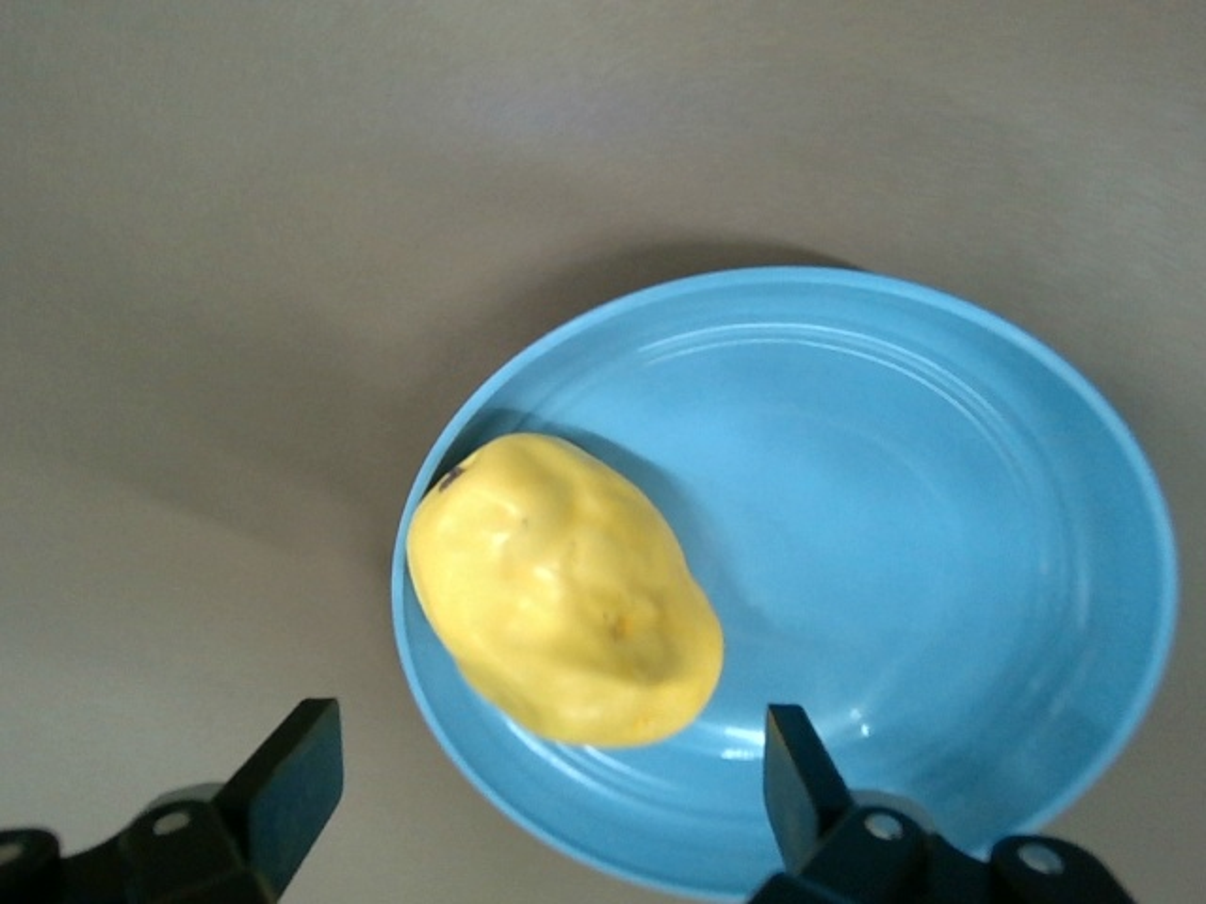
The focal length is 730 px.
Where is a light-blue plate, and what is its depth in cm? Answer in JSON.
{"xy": [918, 518], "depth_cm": 19.8}
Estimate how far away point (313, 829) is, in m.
0.14
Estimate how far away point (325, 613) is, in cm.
23.8
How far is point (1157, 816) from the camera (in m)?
0.23
